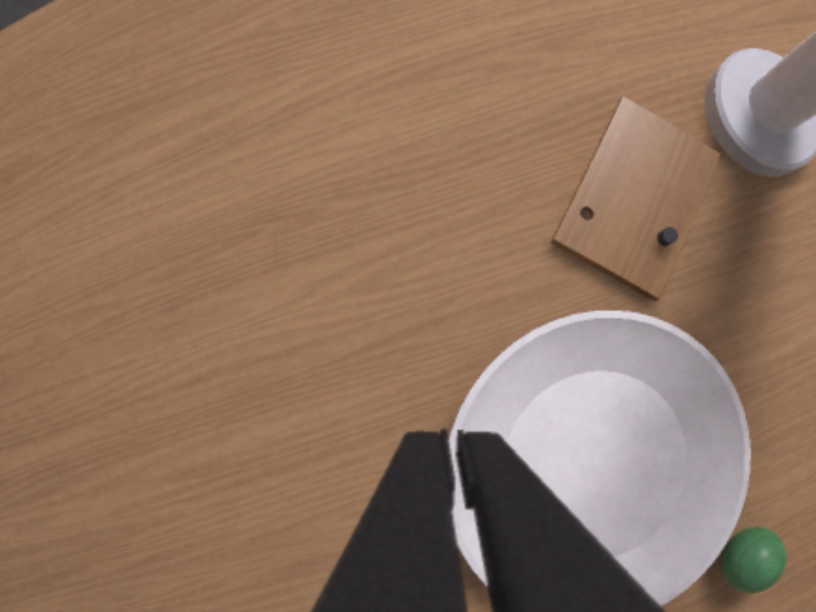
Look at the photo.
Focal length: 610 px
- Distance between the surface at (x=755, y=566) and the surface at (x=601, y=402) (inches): 5.6
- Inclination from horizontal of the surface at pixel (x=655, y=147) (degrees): 0
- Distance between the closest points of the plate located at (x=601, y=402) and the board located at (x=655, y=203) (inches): 0.8
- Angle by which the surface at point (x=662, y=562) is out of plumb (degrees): 55
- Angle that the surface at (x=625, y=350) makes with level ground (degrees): 34
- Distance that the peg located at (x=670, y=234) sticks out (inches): 0.4
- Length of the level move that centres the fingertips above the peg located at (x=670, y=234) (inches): 6.5
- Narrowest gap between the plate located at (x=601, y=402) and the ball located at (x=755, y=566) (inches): 0.3
